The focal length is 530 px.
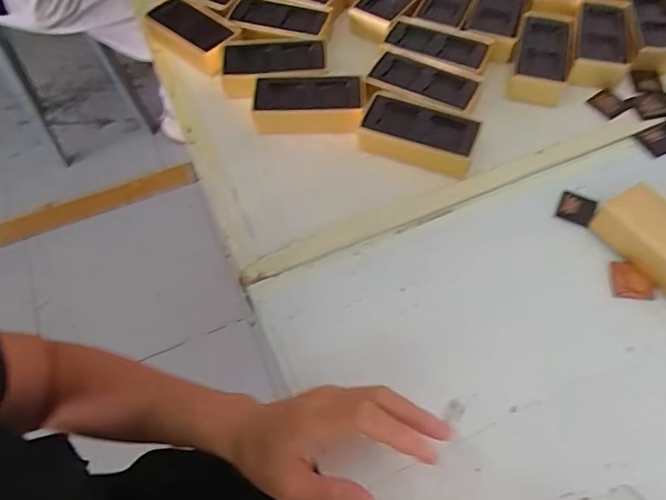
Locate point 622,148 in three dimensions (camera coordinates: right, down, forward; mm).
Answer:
(299, -105, 535)

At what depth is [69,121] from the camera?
1.799 metres

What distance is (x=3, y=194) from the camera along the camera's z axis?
168.1 centimetres

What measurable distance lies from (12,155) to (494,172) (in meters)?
1.700

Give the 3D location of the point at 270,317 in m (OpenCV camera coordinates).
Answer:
(-0.054, 0.058, 0.454)

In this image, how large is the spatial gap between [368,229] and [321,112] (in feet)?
0.464

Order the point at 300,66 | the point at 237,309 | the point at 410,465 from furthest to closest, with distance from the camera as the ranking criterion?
the point at 237,309
the point at 300,66
the point at 410,465

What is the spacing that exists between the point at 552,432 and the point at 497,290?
124 mm

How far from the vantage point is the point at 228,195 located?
53.4 cm

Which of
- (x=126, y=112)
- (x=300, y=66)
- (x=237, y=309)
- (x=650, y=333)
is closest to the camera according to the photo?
(x=650, y=333)

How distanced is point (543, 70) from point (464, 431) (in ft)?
1.281

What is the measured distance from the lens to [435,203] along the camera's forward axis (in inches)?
19.96

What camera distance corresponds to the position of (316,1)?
0.645 metres

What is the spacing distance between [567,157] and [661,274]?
0.153 meters

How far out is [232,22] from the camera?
0.628m

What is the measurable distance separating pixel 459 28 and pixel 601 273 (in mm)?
328

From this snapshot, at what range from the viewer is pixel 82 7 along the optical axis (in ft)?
3.950

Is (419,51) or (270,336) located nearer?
(270,336)

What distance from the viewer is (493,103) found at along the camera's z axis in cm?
58.3

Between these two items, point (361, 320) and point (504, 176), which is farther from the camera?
point (504, 176)

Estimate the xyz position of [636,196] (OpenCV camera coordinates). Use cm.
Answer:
(27.3, -4.8, 46.5)

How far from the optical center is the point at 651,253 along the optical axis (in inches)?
17.77

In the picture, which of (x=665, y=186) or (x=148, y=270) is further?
(x=148, y=270)
